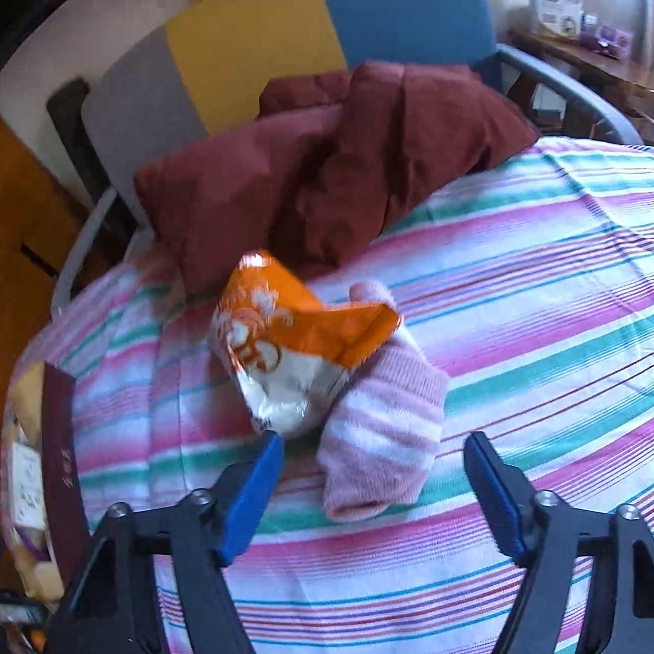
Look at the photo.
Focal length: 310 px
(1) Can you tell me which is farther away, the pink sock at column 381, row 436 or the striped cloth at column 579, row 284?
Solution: The striped cloth.
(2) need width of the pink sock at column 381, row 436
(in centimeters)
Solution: About 4.9 centimeters.
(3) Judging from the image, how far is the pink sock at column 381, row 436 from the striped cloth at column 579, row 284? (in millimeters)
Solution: About 156 millimeters.
